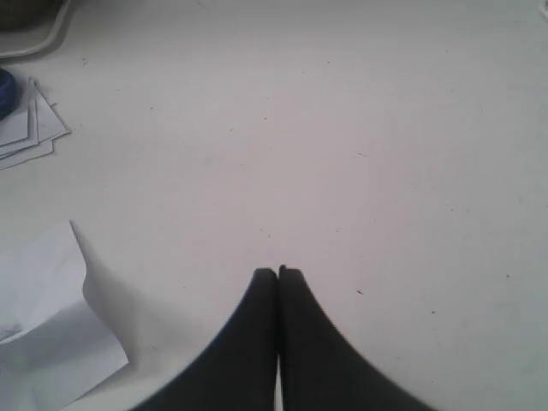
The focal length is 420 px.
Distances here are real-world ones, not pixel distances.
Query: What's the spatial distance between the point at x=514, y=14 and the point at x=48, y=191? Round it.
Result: 52 centimeters
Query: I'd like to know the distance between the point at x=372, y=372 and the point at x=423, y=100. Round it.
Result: 35 centimeters
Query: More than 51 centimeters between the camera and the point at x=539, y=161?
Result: Nope
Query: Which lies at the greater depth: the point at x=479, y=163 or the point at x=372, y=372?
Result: The point at x=479, y=163
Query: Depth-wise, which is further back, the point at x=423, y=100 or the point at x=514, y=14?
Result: The point at x=514, y=14
